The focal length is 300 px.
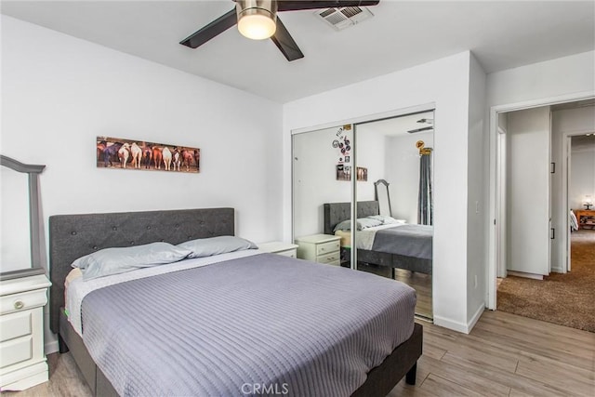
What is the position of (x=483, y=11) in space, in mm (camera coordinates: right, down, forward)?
(1302, -1306, 2072)

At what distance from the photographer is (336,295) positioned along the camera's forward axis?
5.66 ft

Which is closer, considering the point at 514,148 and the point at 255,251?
the point at 255,251

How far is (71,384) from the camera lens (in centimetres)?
194

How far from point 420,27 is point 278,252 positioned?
2547mm

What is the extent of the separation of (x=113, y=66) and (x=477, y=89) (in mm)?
3367

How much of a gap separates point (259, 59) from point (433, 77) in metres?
1.67

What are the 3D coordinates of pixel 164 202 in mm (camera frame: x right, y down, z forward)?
(-1339, 37, 2977)

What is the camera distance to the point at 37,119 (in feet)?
7.44

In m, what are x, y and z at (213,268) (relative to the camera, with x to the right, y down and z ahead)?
(-0.67, 0.55, 2.35)

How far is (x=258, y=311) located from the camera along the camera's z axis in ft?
4.92

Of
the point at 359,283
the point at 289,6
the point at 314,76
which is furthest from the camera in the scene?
the point at 314,76

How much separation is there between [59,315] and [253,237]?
6.75 ft

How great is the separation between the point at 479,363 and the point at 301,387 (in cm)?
179

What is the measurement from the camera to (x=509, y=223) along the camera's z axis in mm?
4402

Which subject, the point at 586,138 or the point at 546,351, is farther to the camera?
the point at 586,138

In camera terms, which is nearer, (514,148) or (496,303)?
(496,303)

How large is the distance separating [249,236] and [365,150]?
1.80 m

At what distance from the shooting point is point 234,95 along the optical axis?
11.8 feet

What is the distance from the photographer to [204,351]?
1.13 m

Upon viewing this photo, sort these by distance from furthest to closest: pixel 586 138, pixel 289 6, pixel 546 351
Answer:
pixel 586 138 → pixel 546 351 → pixel 289 6

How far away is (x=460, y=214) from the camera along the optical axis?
2.67m

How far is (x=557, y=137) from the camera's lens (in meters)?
4.48
